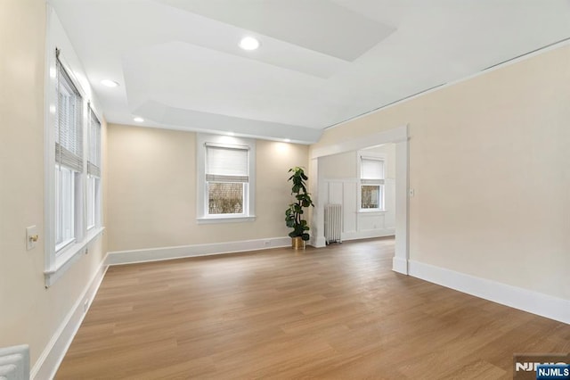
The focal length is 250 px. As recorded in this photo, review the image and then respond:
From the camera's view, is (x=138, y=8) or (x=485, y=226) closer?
(x=138, y=8)

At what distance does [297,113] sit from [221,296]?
3233mm

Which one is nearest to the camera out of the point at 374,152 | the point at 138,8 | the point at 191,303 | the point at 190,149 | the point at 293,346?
the point at 138,8

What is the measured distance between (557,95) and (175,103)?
4.76 m

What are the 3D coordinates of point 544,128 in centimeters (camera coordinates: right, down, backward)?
(266, -63, -257)

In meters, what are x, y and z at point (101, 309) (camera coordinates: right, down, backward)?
(-1.99, 1.30, -2.73)

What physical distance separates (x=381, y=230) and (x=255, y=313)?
5629 millimetres

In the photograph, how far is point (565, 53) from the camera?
2418 mm

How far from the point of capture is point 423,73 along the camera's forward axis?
119 inches

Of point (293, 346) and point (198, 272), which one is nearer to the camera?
point (293, 346)

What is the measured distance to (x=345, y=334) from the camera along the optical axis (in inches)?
89.0

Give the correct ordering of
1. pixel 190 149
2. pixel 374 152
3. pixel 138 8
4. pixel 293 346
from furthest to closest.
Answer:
pixel 374 152
pixel 190 149
pixel 293 346
pixel 138 8

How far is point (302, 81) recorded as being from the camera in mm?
3203

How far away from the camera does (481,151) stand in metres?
3.05

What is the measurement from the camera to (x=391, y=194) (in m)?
7.61

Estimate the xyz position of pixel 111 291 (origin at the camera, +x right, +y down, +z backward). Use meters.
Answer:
(-2.24, 1.31, -3.24)

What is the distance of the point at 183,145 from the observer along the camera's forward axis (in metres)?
4.97

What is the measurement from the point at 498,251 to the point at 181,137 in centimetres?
525

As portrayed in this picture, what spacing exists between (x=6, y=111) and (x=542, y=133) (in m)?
4.22

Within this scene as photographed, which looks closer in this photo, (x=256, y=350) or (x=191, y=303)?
(x=256, y=350)

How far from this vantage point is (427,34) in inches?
88.4

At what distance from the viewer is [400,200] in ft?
12.9

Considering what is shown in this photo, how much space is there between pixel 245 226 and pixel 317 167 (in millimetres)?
2197
